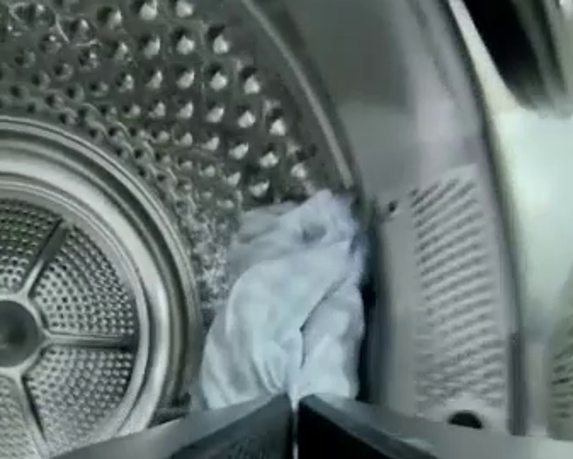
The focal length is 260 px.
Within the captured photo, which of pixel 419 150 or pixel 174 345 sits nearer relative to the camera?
pixel 419 150

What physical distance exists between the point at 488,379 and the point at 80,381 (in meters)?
0.453

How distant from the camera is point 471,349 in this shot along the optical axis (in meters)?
0.090

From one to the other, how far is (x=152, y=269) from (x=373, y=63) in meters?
0.387

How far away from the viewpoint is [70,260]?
30.5 centimetres

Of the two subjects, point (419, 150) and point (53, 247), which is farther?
point (53, 247)

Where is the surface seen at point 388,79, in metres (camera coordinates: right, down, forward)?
(0.051, -0.078, 0.121)

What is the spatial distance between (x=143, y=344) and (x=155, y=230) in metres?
0.183

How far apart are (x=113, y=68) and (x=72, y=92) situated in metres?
0.077

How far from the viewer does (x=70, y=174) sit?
307 millimetres

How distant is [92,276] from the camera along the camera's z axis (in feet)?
1.060

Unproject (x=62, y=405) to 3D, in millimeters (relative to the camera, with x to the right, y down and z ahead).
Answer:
(-321, 235, 240)

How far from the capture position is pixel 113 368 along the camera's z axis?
30.7 centimetres

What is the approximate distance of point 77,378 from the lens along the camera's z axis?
10.52 inches

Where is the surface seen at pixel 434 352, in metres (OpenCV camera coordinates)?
(0.066, 0.052, 0.096)

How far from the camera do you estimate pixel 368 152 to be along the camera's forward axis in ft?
0.475

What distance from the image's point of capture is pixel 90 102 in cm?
26.3

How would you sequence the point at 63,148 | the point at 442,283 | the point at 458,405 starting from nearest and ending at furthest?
the point at 458,405, the point at 442,283, the point at 63,148

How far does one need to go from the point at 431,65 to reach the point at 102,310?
0.448 metres

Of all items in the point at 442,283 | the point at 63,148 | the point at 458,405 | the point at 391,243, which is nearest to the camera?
the point at 458,405

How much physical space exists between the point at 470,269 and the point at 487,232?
0.067ft

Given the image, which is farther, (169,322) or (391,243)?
(169,322)

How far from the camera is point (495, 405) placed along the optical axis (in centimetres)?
7.5
